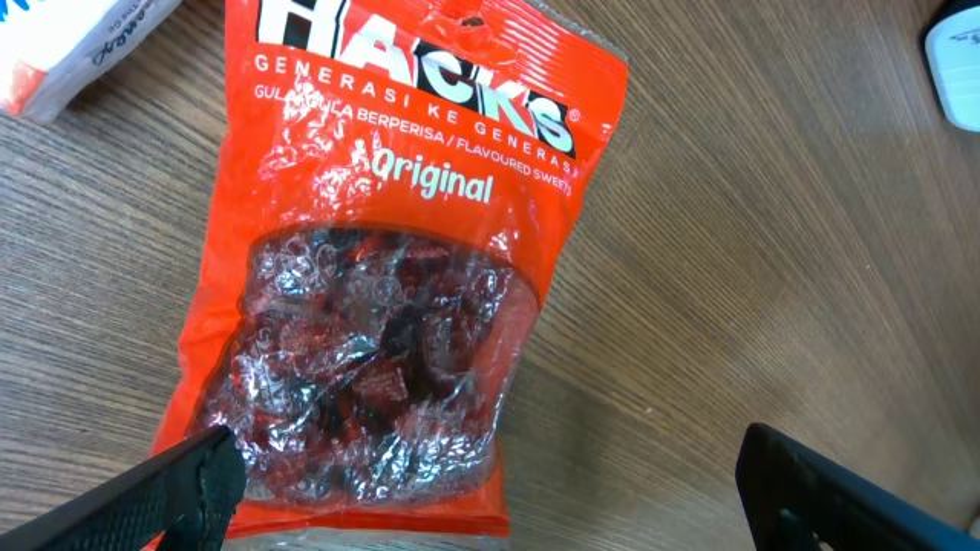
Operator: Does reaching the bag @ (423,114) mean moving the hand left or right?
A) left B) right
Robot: A
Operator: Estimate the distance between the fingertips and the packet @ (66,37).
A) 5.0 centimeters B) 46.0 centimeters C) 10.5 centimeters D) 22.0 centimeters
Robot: C
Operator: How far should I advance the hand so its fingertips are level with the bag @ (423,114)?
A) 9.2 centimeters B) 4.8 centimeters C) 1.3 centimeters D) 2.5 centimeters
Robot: B
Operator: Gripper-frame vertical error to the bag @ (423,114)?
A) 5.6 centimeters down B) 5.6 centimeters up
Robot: B
